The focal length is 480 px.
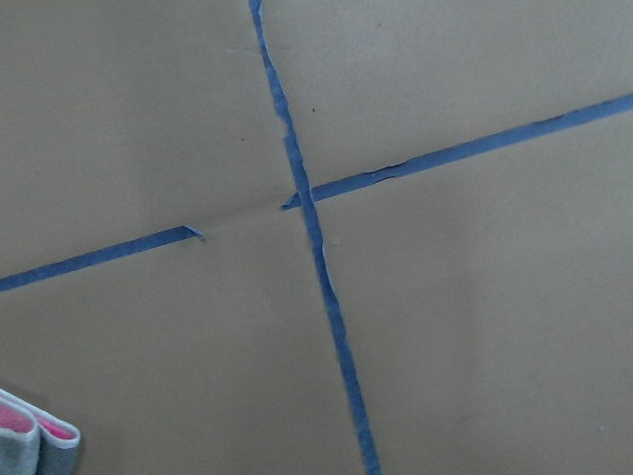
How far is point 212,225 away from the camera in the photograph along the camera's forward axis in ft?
1.15

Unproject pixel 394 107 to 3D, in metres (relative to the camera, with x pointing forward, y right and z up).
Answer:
(0.334, 0.054, 0.090)

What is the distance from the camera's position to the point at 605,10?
31.6cm

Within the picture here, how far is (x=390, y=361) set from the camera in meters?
0.33

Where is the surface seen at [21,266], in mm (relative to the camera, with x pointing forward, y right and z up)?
(370, -224, -22)

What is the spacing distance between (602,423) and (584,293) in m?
0.08

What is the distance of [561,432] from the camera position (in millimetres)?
312

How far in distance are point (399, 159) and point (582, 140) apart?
0.12 m

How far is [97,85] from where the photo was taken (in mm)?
367

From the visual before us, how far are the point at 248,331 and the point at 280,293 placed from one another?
35mm

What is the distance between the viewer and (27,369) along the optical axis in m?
0.37

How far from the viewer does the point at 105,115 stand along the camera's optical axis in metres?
0.36

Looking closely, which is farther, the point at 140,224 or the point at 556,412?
the point at 140,224

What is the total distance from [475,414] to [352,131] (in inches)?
8.21

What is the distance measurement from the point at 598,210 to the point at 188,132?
0.941ft

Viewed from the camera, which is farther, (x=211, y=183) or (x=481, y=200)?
(x=211, y=183)

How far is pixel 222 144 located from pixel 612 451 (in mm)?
332

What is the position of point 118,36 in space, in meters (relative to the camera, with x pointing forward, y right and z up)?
(0.366, -0.149, 0.152)

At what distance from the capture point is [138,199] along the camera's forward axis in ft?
1.18

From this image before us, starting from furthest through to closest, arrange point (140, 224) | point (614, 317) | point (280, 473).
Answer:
point (140, 224) → point (280, 473) → point (614, 317)

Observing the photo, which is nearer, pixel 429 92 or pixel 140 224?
pixel 429 92

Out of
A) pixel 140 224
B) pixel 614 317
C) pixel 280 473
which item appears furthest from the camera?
pixel 140 224

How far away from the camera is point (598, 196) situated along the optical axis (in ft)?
1.03
